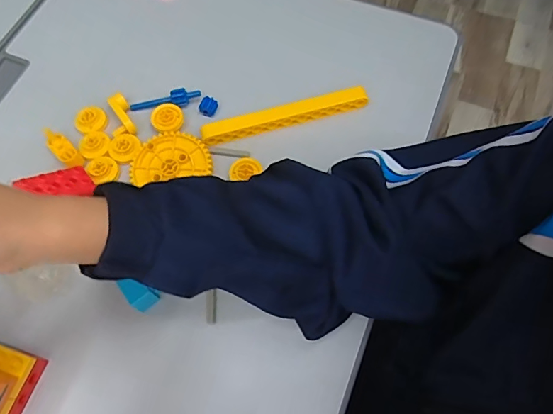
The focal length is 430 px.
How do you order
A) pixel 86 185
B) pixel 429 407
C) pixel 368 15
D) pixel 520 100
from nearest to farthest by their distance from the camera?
pixel 429 407, pixel 86 185, pixel 368 15, pixel 520 100

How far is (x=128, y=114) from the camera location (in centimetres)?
46.4

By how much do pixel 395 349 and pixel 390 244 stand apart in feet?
0.63

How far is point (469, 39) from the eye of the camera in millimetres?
1208

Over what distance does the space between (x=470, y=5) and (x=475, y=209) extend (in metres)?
1.43

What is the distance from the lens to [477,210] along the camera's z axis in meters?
0.27

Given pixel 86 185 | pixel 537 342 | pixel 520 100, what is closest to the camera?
pixel 537 342

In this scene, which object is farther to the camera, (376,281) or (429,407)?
(429,407)

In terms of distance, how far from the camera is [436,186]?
0.957 ft

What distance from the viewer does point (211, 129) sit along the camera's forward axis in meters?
0.44

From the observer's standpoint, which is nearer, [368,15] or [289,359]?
[289,359]

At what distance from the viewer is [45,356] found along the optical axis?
0.37 meters

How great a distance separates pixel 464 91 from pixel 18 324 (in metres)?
1.20

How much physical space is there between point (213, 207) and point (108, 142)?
227mm

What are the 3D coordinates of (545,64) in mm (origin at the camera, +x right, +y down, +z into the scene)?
(749, -396, 1206)

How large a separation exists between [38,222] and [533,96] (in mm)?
1304

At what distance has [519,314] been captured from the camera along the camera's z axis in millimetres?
263

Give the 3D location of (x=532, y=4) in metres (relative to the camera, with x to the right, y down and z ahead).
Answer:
(0.782, -0.619, 1.326)

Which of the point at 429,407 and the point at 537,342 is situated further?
the point at 429,407

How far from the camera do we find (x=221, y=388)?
1.164 feet

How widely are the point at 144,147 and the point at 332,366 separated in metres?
0.27

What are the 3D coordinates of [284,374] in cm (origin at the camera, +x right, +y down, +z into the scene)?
(0.7, 14.0, 36.3)

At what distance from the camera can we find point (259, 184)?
1.029 feet
